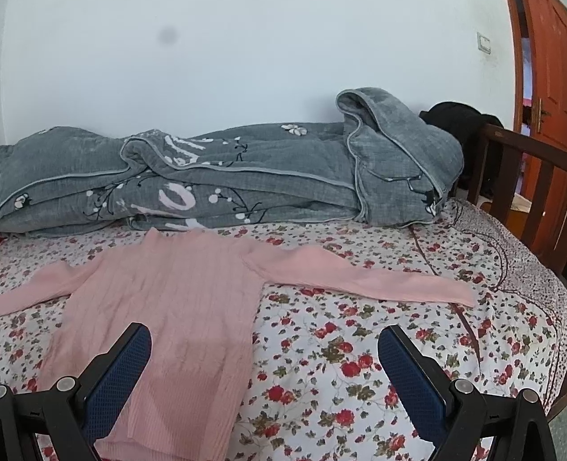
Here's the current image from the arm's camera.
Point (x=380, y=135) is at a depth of 655 mm.
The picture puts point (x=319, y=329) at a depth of 354 mm.
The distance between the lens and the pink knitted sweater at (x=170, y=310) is 390 mm.
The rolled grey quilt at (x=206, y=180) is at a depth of 656 mm.
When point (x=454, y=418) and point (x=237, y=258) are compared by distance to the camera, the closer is point (x=454, y=418).
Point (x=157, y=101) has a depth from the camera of 831 mm.
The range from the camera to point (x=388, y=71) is 868 mm.
